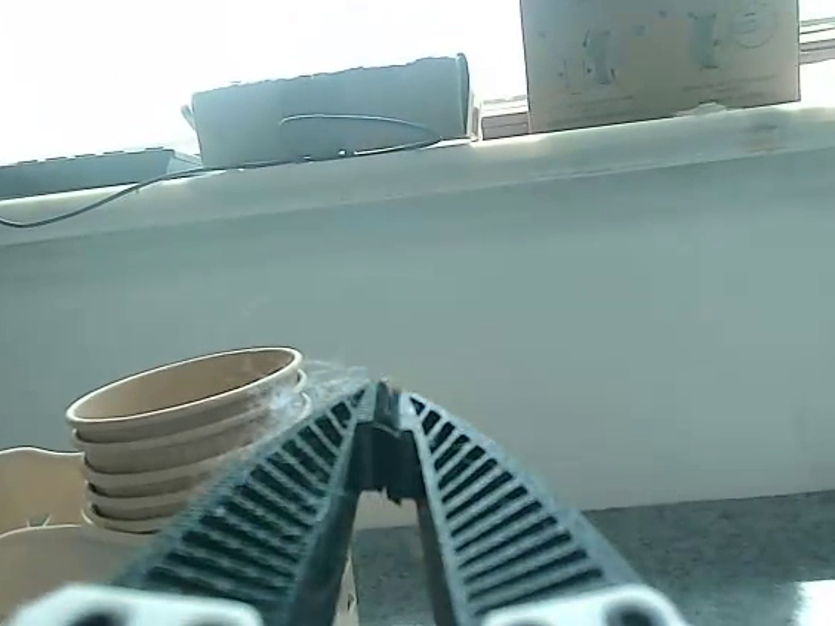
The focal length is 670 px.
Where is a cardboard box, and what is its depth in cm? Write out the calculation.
Location: (658, 17)
Endpoints: (523, 24), (797, 1)
Size in the image = √((797 - 523)² + (24 - 1)²) = 275 px
Real size ≈ 18.0 cm
Depth = focal length · real size / size in the image = 670 · 18.0 / 275 = 43.9 cm
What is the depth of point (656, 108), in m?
0.473
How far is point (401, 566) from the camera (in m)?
0.438
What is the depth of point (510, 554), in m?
0.084
